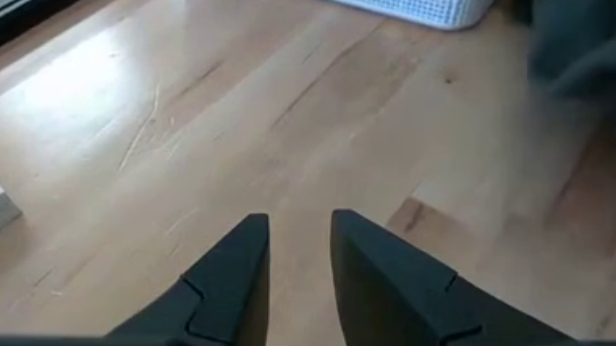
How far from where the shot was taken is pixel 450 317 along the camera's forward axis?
65 millimetres

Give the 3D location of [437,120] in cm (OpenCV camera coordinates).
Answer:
(7.6, -3.2, 32.1)

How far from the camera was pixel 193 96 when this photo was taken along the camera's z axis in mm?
339

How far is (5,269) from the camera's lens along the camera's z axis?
0.830 feet

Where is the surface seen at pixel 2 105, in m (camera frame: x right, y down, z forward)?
(-0.211, -0.046, 0.338)

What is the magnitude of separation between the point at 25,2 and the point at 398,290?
43.3cm

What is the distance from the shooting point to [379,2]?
38.5cm

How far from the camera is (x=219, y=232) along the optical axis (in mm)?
269

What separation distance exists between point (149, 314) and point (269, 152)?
0.799ft

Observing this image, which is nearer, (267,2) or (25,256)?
(25,256)

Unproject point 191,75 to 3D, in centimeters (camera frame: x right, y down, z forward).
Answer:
(-8.1, -6.8, 35.3)

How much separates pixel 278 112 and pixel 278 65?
0.05 meters

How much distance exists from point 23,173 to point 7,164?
1.6cm

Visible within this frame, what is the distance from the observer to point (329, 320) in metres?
0.24

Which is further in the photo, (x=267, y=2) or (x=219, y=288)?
(x=267, y=2)

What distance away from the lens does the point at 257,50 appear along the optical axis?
370 millimetres

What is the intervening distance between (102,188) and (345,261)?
0.23 m

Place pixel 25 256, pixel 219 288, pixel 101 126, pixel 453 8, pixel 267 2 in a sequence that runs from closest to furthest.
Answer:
pixel 219 288, pixel 25 256, pixel 101 126, pixel 453 8, pixel 267 2

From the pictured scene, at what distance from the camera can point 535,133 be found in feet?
1.03

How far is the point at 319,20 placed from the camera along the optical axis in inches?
15.51

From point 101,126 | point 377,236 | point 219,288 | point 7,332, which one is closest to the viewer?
point 219,288

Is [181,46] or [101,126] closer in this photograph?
[101,126]

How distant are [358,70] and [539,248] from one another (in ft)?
0.51
